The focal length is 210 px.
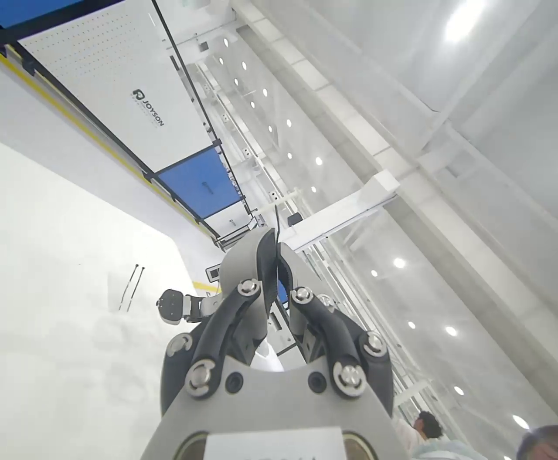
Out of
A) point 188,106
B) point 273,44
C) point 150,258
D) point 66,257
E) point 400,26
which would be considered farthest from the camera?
point 273,44

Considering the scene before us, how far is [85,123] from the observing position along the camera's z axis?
1735 millimetres

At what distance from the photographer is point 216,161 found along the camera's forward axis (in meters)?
2.609

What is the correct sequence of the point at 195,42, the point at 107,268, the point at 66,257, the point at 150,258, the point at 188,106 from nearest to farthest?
the point at 66,257, the point at 107,268, the point at 150,258, the point at 188,106, the point at 195,42

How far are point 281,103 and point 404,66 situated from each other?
9.862ft

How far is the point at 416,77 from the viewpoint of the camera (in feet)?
7.753

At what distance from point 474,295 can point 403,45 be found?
11.560ft

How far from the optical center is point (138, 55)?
155.1cm

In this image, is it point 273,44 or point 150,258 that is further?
point 273,44

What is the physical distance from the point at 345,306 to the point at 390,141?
3.802 metres

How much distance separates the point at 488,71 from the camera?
6.009 feet

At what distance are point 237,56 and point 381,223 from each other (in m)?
5.374

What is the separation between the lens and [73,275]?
335mm

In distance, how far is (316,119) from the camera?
413.2 centimetres

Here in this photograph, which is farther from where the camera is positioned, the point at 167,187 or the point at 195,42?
the point at 195,42

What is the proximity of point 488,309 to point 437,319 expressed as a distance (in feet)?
3.030

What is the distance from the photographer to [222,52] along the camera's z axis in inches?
187.24

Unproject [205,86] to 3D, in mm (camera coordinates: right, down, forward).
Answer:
(-1950, -4221, 5252)

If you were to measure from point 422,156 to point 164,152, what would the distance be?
3.415 metres

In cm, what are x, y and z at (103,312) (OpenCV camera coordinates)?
(-31.8, 12.7, 35.4)

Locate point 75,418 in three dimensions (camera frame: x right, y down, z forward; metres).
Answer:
(-0.254, 0.221, 0.233)

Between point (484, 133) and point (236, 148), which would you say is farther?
point (236, 148)

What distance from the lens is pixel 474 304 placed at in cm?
291.0
